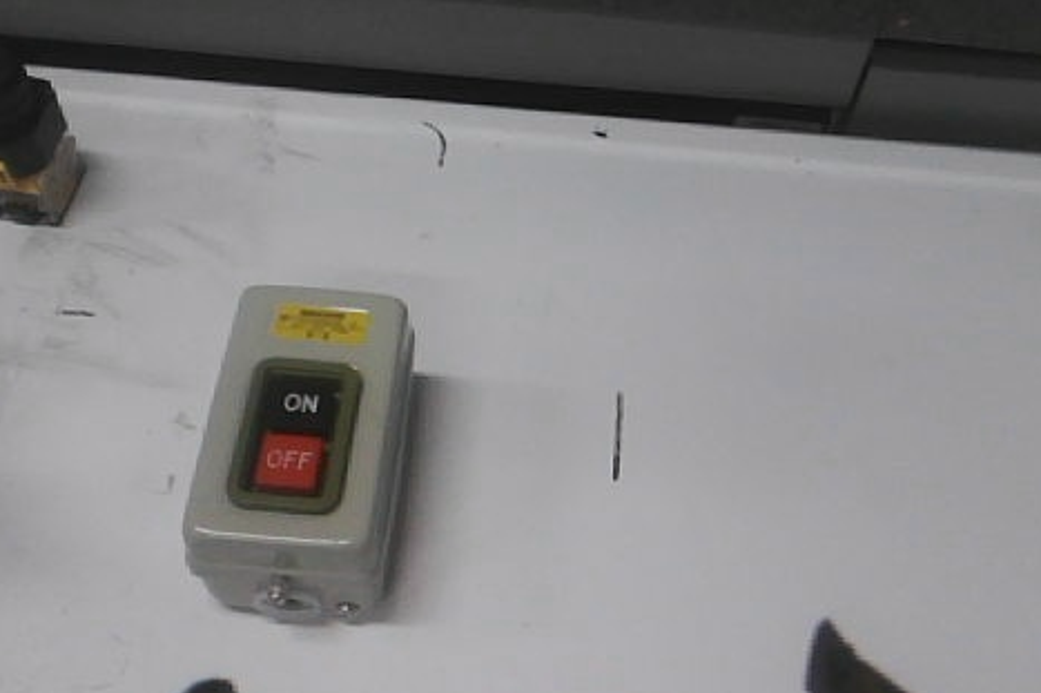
length (the grey switch box) - 0.105 m.
the grey switch box width - 0.061 m.
the grey switch box range from camera - 0.313 m.
